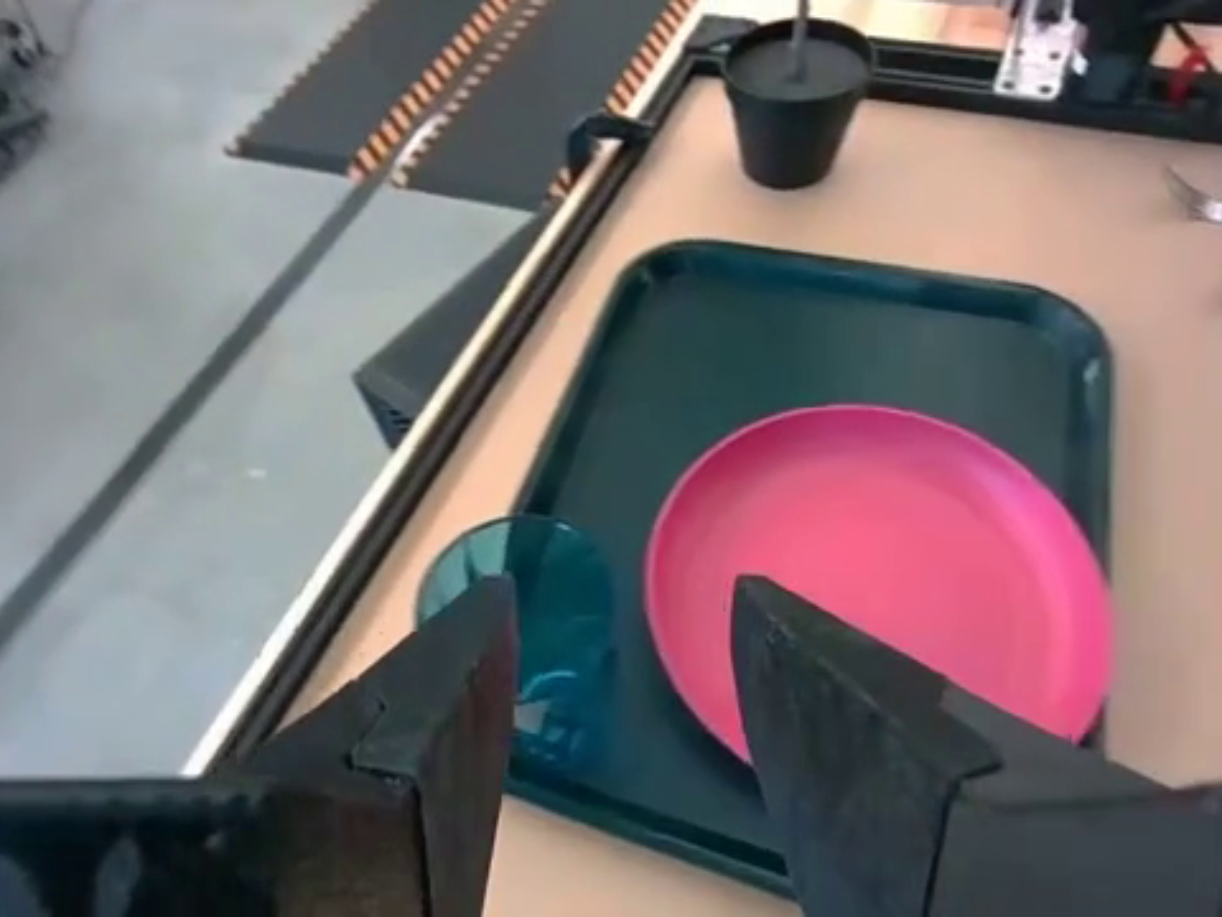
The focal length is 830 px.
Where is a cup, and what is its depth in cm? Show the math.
Position in the image: (793, 103)
Edge pixels: (731, 103), (856, 103)
Apparent size = 856 - 731 = 125 px
Actual size ≈ 10.4 cm
Depth = focal length · actual size / apparent size = 830 · 10.4 / 125 = 69.1 cm
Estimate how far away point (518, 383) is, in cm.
68.9
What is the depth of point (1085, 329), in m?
0.591
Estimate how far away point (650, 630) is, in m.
0.536
